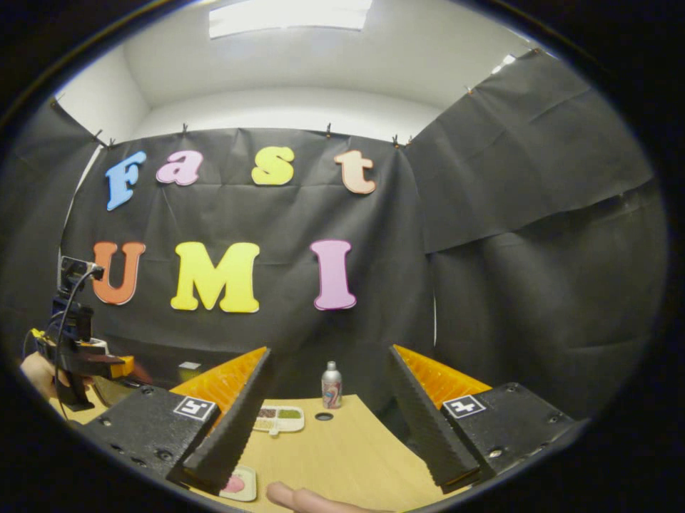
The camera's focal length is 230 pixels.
Say whether the point at (417, 105) sits closer to the lens than the point at (397, 243) does. (yes/no) Answer: No.
quick check: the point at (302, 160) or the point at (297, 377) closer to cam? Answer: The point at (297, 377).
Taking the point at (320, 231) as the closer one, how much farther is the point at (183, 120)? Answer: 0.369 m.
Can you estimate how far the point at (320, 231) is from the point at (302, 160)? Answer: 0.439 m.
What is the distance between the camera and the point at (424, 194)? Answer: 1.043 m.
